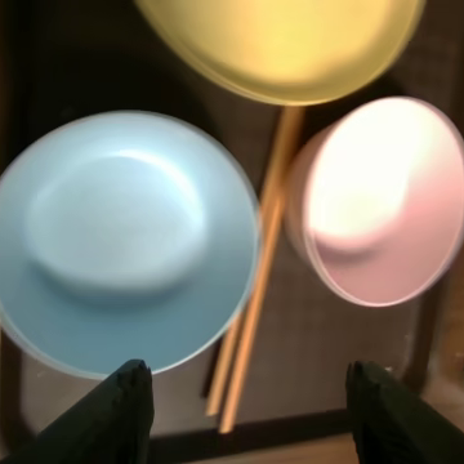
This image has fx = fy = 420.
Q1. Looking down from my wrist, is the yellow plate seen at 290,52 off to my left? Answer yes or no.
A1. no

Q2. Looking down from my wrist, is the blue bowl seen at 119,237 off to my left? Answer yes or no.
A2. yes

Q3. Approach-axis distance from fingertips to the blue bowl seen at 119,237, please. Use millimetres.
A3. About 131 millimetres along the axis.

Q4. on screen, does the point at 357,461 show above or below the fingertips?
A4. In the image, the point at 357,461 is below the fingertips.

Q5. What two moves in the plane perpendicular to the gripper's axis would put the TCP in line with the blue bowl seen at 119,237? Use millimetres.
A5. It's 68 millimetres left and 29 millimetres down in the gripper's frame.

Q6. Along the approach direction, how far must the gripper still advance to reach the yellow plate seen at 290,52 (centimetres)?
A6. Still 19.1 centimetres.

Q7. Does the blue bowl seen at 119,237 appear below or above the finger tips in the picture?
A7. In the picture, the blue bowl seen at 119,237 is above the finger tips.

